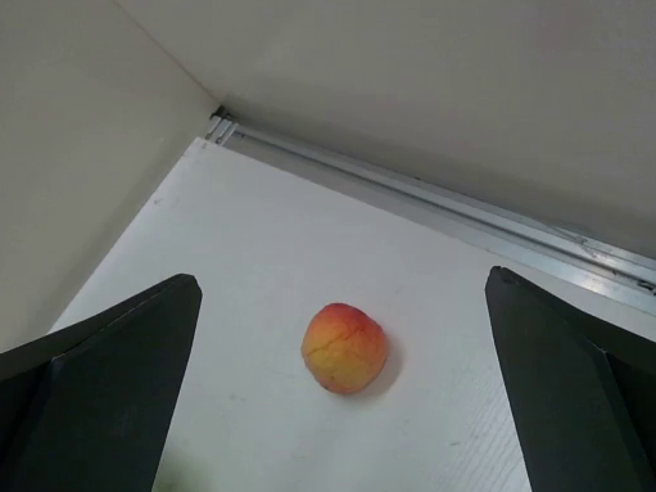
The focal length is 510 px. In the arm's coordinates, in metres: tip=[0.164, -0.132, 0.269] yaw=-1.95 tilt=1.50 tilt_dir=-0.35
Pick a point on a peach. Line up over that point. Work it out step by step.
Peach: pixel (345, 347)
Where the gripper would land: (539, 442)
Offset right in the picture: about -0.113 m
Offset up in the picture: about 0.069 m
Picture right, in the arm's axes = (cos(yaw), sin(yaw)) = (cos(-1.95), sin(-1.95)) = (-0.370, -0.929)
Picture up, in the arm's axes = (-sin(yaw), cos(yaw)) = (0.929, -0.370)
Move = offset right * picture right + offset up * picture up = -0.113 * (-0.370, -0.929) + 0.069 * (0.929, -0.370) = (0.106, 0.079) m
Target = tip + move = (0.164, -0.132) + (0.106, 0.079) = (0.270, -0.053) m
Length of the move = sqrt(0.106^2 + 0.079^2) = 0.132 m
Lined up to begin with (within 0.02 m)? 0.132 >= 0.02, so no
